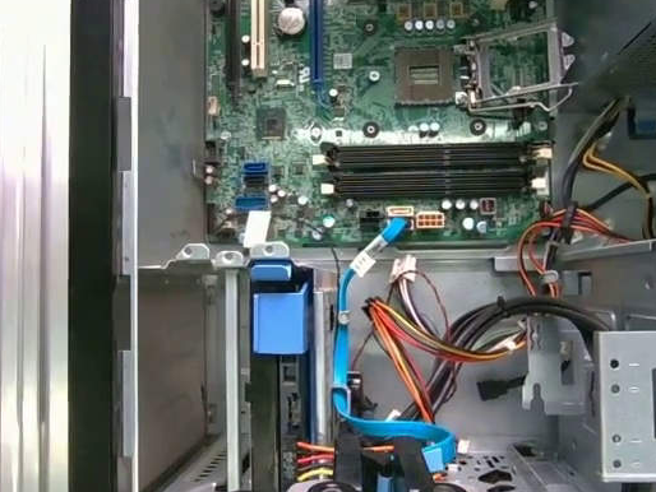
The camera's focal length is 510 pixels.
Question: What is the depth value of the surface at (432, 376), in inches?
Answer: 11.9 inches.

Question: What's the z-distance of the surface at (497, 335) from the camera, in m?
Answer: Looks like 0.337 metres.

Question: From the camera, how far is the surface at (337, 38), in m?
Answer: Roughly 0.370 metres from the viewpoint.

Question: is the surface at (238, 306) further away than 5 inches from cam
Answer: Yes.

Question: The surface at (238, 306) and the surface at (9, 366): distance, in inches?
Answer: Just about 11.0 inches.

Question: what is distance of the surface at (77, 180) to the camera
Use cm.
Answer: 21.4 centimetres.

